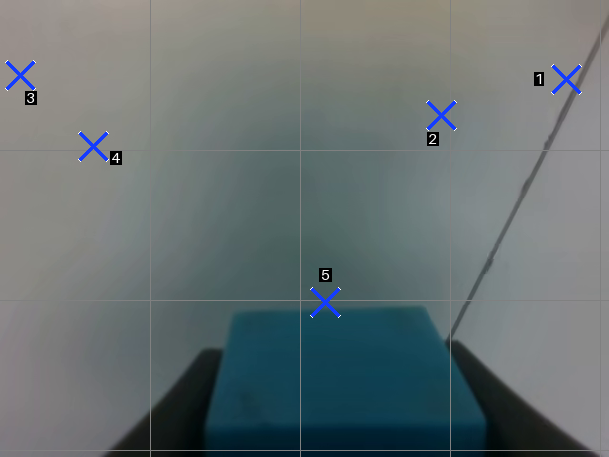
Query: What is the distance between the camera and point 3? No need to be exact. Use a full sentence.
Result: From the look of it, point 3 is 185 millimeters from the camera.
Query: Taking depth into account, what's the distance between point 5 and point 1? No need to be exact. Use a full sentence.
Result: Measured point to point, point 5 and point 1 are 130 millimeters apart.
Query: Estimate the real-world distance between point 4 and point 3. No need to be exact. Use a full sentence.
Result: The real-world distance between point 4 and point 3 is approximately 30 millimeters.
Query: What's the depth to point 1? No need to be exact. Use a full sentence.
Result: In camera coordinates, point 1 has a depth of 227 millimeters.
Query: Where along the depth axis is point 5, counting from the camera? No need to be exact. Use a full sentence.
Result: The distance between the camera and point 5 comes out to 238 millimeters.
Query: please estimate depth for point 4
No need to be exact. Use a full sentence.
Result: From the viewpoint of this photo, point 4 is 197 millimeters away.
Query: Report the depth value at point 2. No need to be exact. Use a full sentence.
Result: The camera is separated from point 2 by 221 millimeters.
